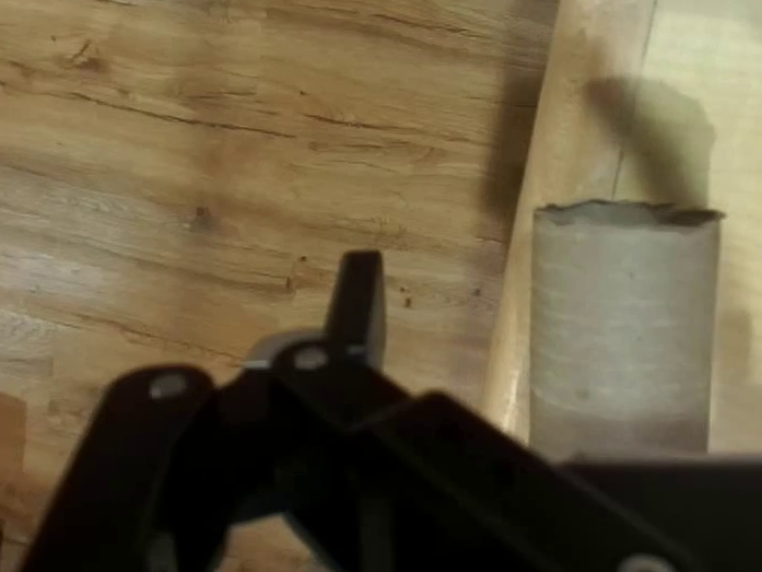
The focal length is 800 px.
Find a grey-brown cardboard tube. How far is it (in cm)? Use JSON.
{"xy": [624, 324], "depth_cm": 17.4}
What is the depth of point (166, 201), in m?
1.102
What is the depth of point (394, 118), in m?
1.021
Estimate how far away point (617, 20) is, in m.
0.203
